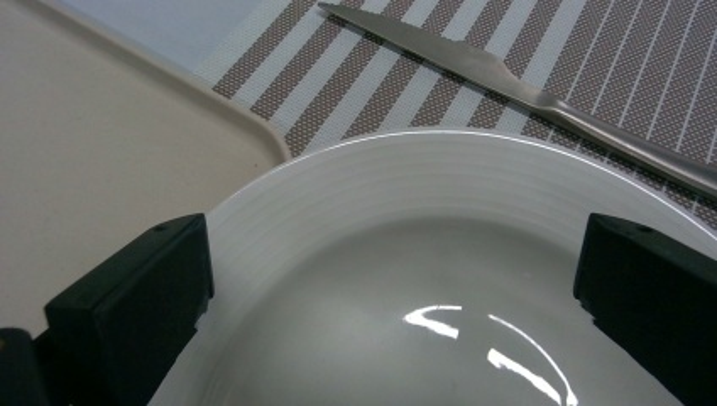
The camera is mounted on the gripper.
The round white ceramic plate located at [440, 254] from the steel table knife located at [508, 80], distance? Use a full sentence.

The vector from the round white ceramic plate located at [440, 254] to the steel table knife located at [508, 80] has a length of 3.9 inches.

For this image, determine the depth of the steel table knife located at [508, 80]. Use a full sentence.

The distance between the lens and the steel table knife located at [508, 80] is 6.8 inches.

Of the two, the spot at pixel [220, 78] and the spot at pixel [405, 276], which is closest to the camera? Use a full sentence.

Looking at the spot at pixel [220, 78] and the spot at pixel [405, 276], the camera sits closer to the spot at pixel [405, 276].

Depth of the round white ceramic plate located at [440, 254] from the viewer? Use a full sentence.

The distance between the lens and the round white ceramic plate located at [440, 254] is 5.0 inches.

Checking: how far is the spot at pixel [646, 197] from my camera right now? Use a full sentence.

The range from the camera to the spot at pixel [646, 197] is 4.5 inches.

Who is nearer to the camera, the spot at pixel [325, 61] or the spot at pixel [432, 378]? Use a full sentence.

Comparing the spot at pixel [325, 61] with the spot at pixel [432, 378], the nearer to the camera is the spot at pixel [432, 378].

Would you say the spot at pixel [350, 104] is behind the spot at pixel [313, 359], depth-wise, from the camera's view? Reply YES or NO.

YES

